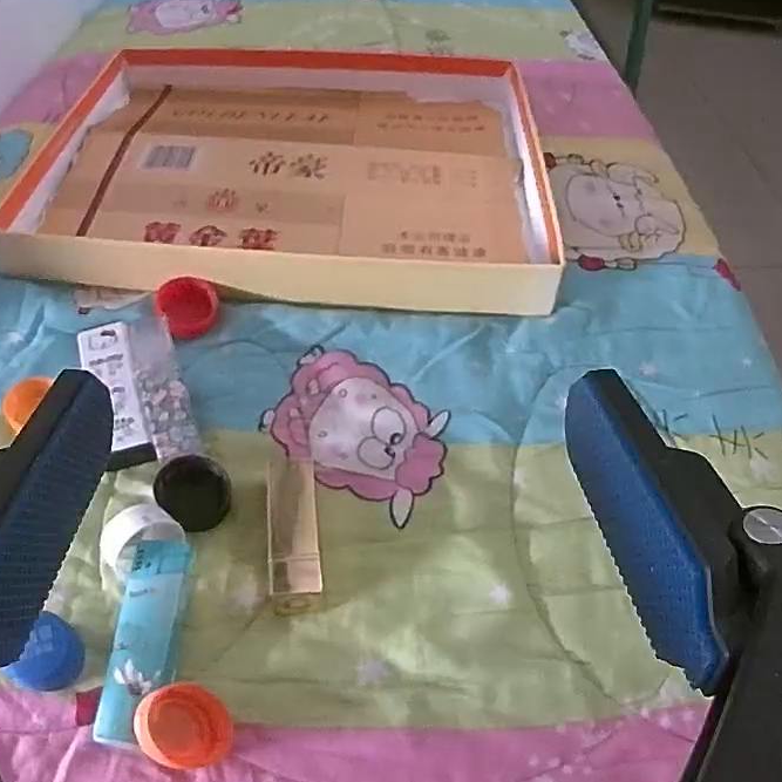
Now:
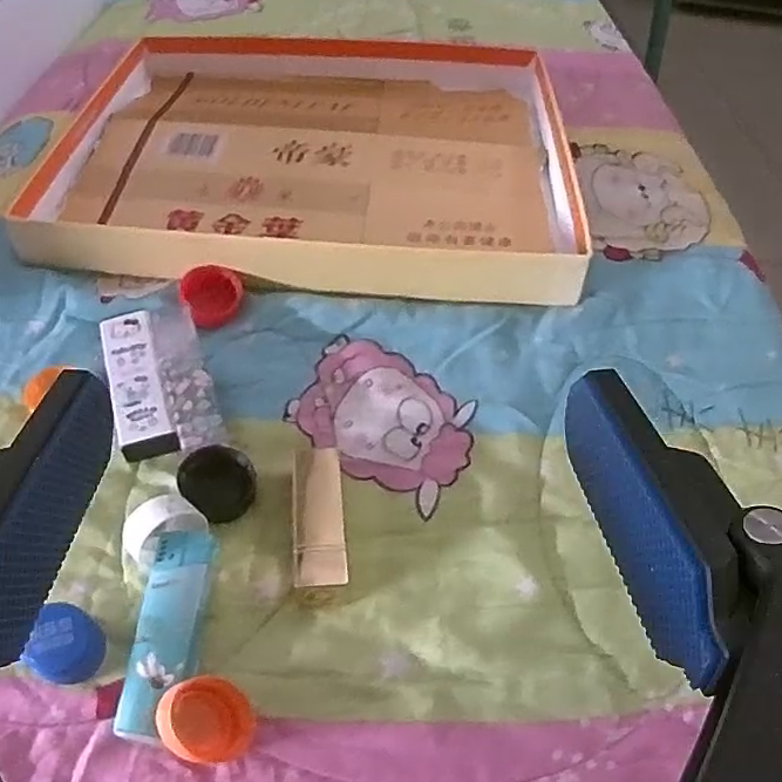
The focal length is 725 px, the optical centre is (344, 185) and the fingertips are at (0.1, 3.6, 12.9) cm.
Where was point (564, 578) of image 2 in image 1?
[538, 585]
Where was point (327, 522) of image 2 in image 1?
[302, 531]
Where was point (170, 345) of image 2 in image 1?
[147, 356]
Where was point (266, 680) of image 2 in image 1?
[243, 687]
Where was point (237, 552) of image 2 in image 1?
[214, 561]
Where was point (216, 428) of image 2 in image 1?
[191, 438]
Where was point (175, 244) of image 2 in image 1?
[152, 256]
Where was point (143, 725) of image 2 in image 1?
[122, 731]
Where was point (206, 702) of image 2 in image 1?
[184, 709]
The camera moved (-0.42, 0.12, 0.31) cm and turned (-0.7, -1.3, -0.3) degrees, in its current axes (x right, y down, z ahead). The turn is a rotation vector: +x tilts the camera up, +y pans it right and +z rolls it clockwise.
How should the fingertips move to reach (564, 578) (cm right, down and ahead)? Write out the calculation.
In image 1: (538, 585)
Lens distortion: too large to triangulate
Depth by eye ≈ 22.8 cm
Right of the camera ≈ 8.0 cm
Down from the camera ≈ 14.4 cm
Offset = (right, down, depth) - fingertips = (8.0, 14.4, 22.8) - (0.1, 3.6, 12.9) = (7.9, 10.8, 9.9) cm
Between the fingers? no
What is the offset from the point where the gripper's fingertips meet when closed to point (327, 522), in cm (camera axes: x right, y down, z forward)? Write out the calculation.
In image 1: (302, 531)
Lens distortion: too large to triangulate
Depth by eye ≈ 23.5 cm
Right of the camera ≈ -0.6 cm
Down from the camera ≈ 11.8 cm
Offset = (right, down, depth) - fingertips = (-0.6, 11.8, 23.5) - (0.1, 3.6, 12.9) = (-0.7, 8.2, 10.6) cm
Between the fingers? no
